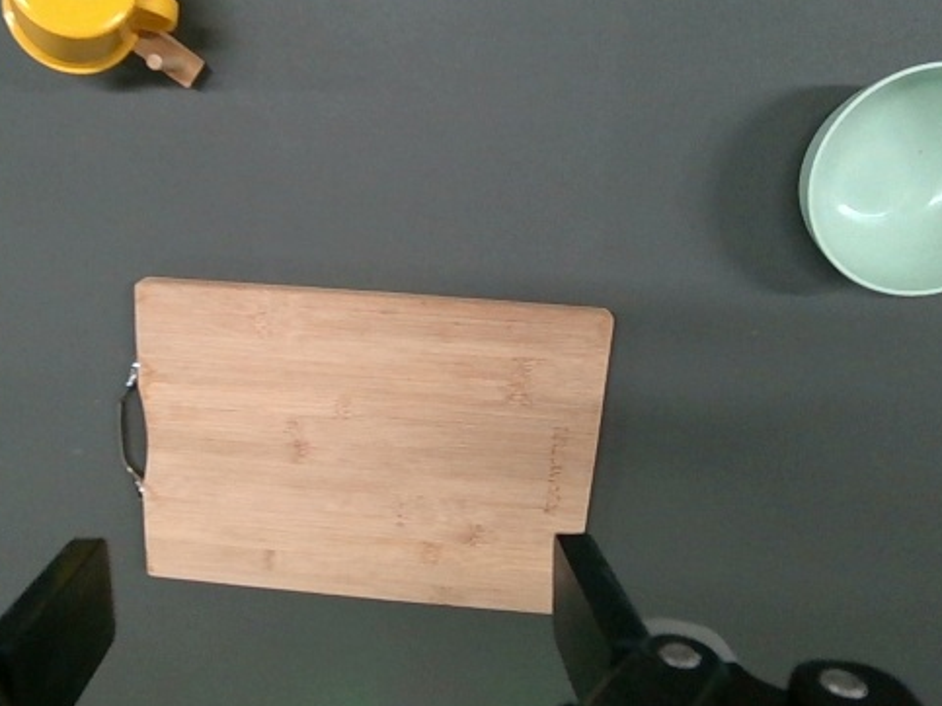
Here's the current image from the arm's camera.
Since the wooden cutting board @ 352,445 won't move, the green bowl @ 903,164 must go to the left in the image to meet it.
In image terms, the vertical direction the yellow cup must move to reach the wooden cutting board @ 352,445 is down.
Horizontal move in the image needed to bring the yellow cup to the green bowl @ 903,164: right.
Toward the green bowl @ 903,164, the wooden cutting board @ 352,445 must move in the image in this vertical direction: up.
